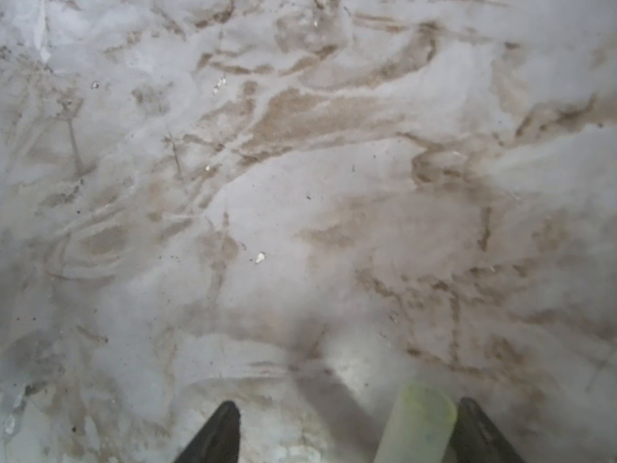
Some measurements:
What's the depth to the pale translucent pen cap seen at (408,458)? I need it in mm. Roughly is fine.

99 mm.

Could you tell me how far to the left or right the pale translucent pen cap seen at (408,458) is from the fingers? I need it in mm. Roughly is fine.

Right: 16 mm.

